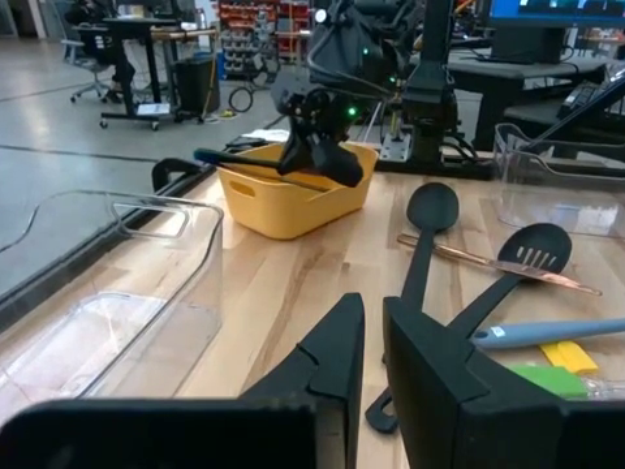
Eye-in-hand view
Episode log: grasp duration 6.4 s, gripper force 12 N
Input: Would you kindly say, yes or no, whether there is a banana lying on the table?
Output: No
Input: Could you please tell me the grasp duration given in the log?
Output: 6.4 s
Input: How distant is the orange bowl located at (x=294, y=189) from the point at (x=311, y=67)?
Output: 143 mm
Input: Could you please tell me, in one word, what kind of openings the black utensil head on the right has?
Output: Slots
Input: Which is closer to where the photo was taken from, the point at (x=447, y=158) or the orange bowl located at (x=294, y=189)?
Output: the orange bowl located at (x=294, y=189)
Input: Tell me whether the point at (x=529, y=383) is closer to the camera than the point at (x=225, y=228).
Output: yes
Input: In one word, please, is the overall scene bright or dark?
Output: Bright
